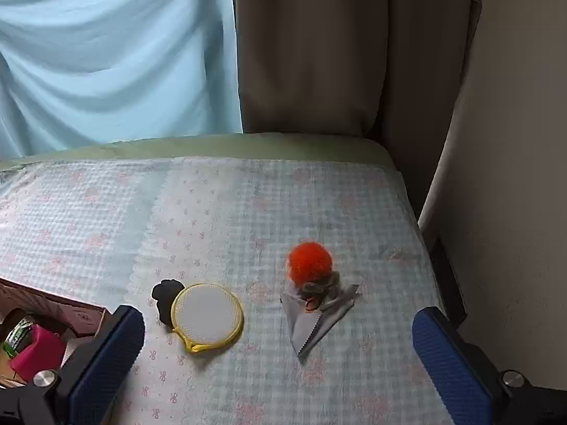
Where would the pompom be in the camera's coordinate system (x right, y down, z forward)? Give x, y, z in centimetres.
=> (5.0, 6.4, 48.9)
